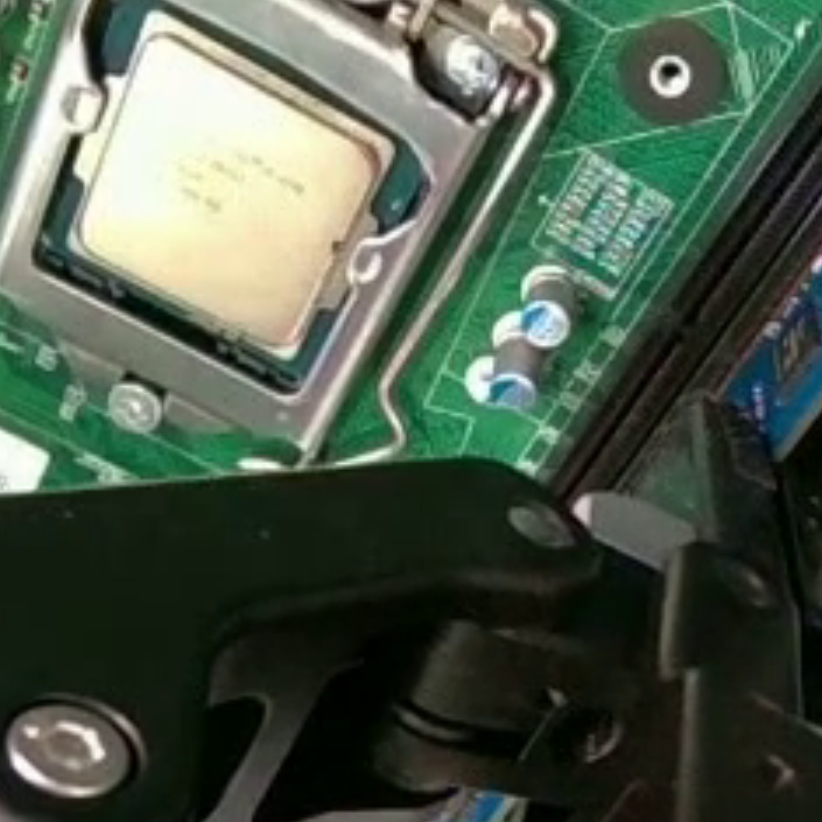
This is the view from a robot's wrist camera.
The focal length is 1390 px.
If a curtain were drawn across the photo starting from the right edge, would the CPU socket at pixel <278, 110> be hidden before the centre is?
no
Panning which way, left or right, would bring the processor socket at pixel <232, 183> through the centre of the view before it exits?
left
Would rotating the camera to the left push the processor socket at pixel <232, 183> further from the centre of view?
no
